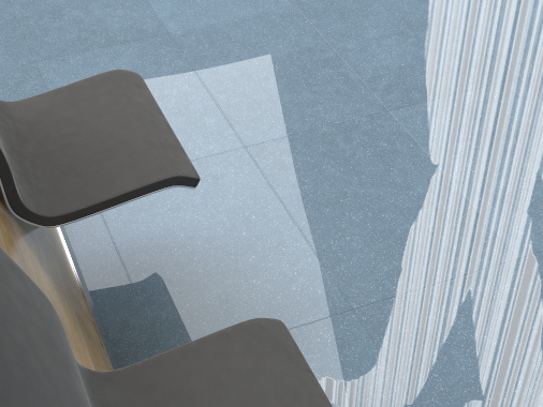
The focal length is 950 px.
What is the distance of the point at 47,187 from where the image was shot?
217 centimetres

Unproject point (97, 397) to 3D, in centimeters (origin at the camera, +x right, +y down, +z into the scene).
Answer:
(-31, 35, 167)

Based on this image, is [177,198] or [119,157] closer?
[119,157]

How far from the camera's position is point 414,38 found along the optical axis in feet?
11.2

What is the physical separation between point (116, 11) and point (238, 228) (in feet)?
4.32

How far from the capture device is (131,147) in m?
2.25

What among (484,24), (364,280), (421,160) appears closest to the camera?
(484,24)

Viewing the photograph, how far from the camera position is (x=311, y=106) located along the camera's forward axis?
3.09 m

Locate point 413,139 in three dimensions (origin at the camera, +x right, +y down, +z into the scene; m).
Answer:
(0.44, -0.20, 2.96)

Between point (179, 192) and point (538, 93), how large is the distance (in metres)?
1.38

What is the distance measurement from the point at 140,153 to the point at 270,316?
531mm

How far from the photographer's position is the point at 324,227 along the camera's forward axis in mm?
2645

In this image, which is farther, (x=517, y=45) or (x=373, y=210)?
(x=373, y=210)

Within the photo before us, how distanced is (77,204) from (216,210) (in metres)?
0.64

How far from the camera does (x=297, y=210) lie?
270 cm

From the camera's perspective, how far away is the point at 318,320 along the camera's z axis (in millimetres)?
2379

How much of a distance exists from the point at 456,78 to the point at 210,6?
85.0 inches

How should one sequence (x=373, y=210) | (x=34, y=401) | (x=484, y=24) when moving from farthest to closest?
(x=373, y=210)
(x=484, y=24)
(x=34, y=401)

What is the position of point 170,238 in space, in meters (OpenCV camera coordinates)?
(-0.28, 0.10, 2.61)

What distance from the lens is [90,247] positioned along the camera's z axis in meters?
2.58

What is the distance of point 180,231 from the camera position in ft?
8.63

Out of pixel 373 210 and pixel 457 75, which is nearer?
pixel 457 75

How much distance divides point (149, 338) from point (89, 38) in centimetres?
148
